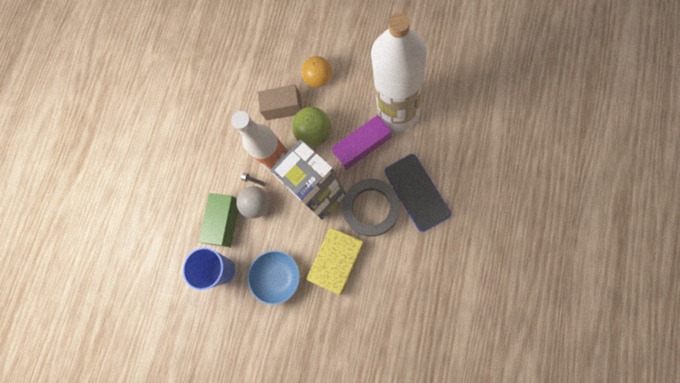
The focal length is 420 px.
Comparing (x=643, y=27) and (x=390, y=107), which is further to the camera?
(x=643, y=27)

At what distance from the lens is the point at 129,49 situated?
3.357 ft

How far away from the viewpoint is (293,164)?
68.9 cm

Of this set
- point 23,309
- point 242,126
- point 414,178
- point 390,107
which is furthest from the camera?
point 23,309

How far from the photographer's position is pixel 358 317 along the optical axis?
31.94 inches

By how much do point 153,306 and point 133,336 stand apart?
0.069 metres

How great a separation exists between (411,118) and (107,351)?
78.0cm

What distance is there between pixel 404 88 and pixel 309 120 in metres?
0.219

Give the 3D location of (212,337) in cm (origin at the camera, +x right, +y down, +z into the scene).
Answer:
(-25.6, 29.1, 84.0)

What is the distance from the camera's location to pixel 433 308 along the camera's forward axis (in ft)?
2.615

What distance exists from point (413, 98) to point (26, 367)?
3.141 ft

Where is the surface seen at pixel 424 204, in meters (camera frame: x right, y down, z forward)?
(0.168, 0.026, 0.835)

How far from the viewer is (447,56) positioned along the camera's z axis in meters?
0.910

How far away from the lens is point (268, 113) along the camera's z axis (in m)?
0.898

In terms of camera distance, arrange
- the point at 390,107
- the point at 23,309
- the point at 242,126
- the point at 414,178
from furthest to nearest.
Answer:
the point at 23,309, the point at 414,178, the point at 390,107, the point at 242,126

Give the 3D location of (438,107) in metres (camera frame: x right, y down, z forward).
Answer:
(0.207, -0.177, 0.886)

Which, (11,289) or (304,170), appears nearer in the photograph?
(304,170)

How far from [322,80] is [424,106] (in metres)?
0.222

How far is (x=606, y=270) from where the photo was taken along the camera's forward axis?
30.42 inches

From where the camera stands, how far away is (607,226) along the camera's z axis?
790 mm

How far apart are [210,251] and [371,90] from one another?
0.475 metres

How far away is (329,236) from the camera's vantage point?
0.829 metres
